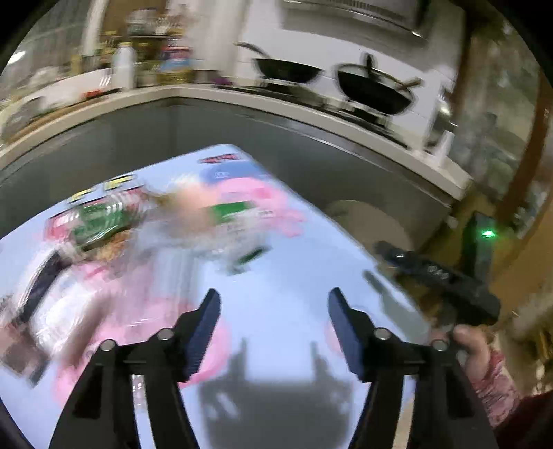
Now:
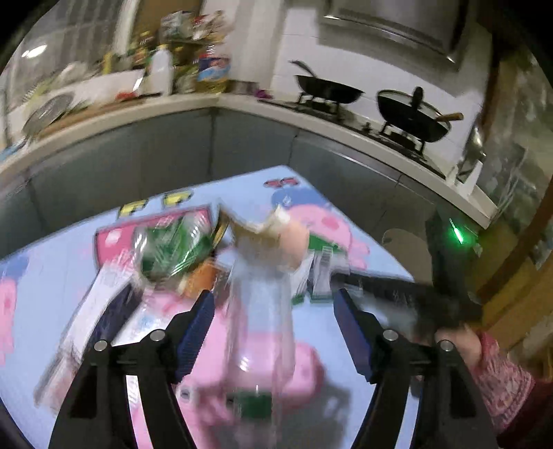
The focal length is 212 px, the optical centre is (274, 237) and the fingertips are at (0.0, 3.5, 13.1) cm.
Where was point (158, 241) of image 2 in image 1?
[87, 217]
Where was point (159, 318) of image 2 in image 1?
[80, 282]
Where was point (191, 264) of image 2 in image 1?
[110, 234]
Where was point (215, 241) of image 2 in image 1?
[137, 214]
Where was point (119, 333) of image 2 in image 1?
[45, 294]
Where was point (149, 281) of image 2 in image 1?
[78, 252]
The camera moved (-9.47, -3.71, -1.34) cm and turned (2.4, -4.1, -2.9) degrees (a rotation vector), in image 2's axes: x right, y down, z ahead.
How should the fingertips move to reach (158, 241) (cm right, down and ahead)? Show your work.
In image 1: (87, 217)
Lens distortion: too large to triangulate
Estimated depth ≈ 23.4 cm
Right of the camera ≈ -14.2 cm
Down from the camera ≈ 0.6 cm
From the fingertips = (right, down, depth) - fingertips = (-14.2, 0.6, 23.4) - (0.0, 3.5, 13.1) = (-14.2, -2.9, 10.3) cm
Between the fingers? no
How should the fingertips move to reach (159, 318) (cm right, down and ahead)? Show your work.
In image 1: (80, 282)
Lens distortion: too large to triangulate
Estimated depth ≈ 17.8 cm
Right of the camera ≈ -11.4 cm
Down from the camera ≈ 8.1 cm
From the fingertips = (right, down, depth) - fingertips = (-11.4, 8.1, 17.8) - (0.0, 3.5, 13.1) = (-11.4, 4.6, 4.7) cm
Between the fingers? no
